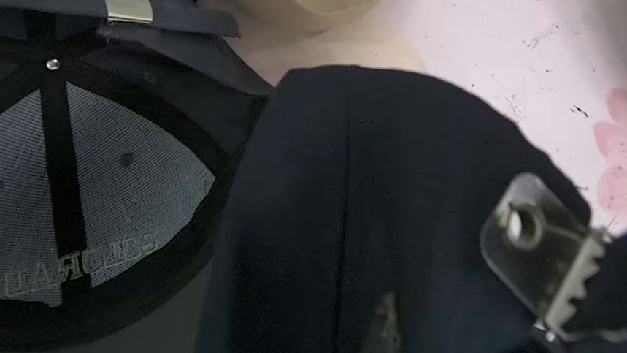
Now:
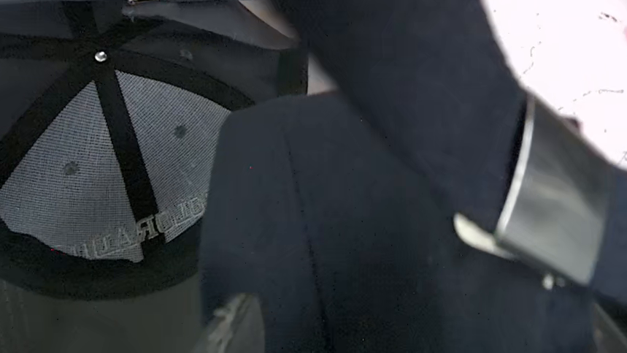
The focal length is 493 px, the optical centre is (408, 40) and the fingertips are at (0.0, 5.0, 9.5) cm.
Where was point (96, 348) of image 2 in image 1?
out of view
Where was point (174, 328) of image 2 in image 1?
out of view
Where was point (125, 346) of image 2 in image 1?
out of view
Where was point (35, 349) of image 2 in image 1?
out of view
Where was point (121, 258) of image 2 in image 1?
[36, 300]
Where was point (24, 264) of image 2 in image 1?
out of view
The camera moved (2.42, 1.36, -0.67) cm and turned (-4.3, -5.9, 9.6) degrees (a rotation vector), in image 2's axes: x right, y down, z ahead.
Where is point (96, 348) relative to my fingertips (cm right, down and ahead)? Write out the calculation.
Match in image 1: out of view, so can't triangulate
Depth by eye ≈ 23.8 cm
Right of the camera ≈ -15.1 cm
Down from the camera ≈ 14.0 cm
Offset = (right, down, depth) - fingertips = (-15.1, 14.0, 23.8) - (0.0, 5.0, 9.5) = (-15.1, 9.0, 14.3) cm
Is that point where the fingertips would close? no
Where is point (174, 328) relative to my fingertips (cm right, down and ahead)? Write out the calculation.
Match in image 1: out of view, so can't triangulate
Depth by eye ≈ 25.6 cm
Right of the camera ≈ -12.2 cm
Down from the camera ≈ 14.1 cm
Offset = (right, down, depth) - fingertips = (-12.2, 14.1, 25.6) - (0.0, 5.0, 9.5) = (-12.2, 9.1, 16.1) cm
Is that point where the fingertips would close? no
